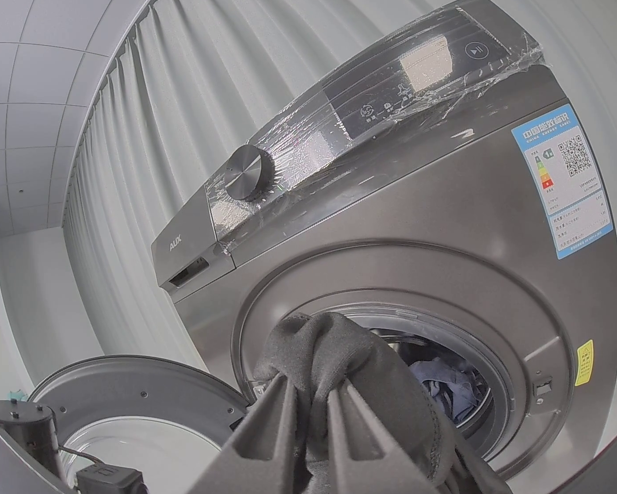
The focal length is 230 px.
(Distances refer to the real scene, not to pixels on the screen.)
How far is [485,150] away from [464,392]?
44.3 cm

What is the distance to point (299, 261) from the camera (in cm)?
24.2

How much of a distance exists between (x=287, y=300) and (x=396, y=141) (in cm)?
20.3

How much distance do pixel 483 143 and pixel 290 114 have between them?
0.576 feet

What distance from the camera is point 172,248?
1.103ft

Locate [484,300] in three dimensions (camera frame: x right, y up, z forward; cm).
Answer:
(15.5, -4.7, 17.0)

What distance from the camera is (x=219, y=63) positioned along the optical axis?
2.891 ft

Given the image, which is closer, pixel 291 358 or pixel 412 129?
pixel 291 358

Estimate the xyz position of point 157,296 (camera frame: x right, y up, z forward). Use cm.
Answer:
(-99.7, -32.4, 132.7)

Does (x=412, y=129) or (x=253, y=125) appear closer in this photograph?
(x=412, y=129)

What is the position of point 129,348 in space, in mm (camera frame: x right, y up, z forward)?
(-1833, -1036, 1853)

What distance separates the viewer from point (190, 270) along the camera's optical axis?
0.329 metres

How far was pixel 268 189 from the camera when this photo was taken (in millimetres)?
225

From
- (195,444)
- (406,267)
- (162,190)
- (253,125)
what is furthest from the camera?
(162,190)

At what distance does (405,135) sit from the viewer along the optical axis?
164 millimetres

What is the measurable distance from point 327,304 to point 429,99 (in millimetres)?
215

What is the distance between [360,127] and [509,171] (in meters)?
0.124

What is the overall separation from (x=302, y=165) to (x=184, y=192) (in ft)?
3.462

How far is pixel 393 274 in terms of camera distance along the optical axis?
204 mm

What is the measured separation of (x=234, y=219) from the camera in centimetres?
25.4

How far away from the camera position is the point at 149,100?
112.7cm

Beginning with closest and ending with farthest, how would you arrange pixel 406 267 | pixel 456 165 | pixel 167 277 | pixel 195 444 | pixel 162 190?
1. pixel 456 165
2. pixel 406 267
3. pixel 195 444
4. pixel 167 277
5. pixel 162 190

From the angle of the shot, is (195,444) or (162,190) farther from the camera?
(162,190)
